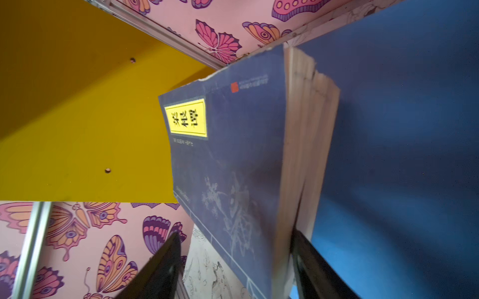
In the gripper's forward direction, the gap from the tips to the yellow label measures 8.8 cm.
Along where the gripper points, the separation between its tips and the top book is 2.2 cm.
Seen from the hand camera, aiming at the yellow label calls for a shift up.
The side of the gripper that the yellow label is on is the left.
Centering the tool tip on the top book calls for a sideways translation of 0.9 cm to the right.
